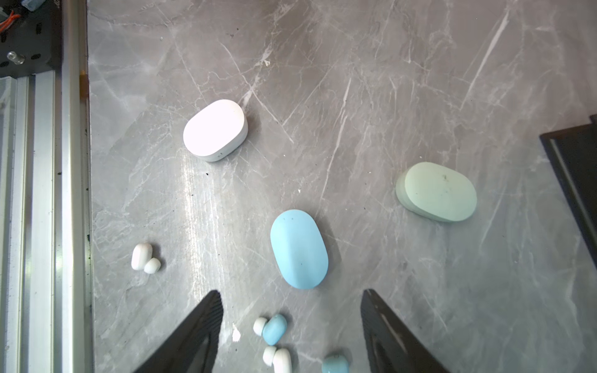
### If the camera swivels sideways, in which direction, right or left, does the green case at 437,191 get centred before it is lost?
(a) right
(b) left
(a) right

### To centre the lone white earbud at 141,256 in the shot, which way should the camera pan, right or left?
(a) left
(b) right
(a) left

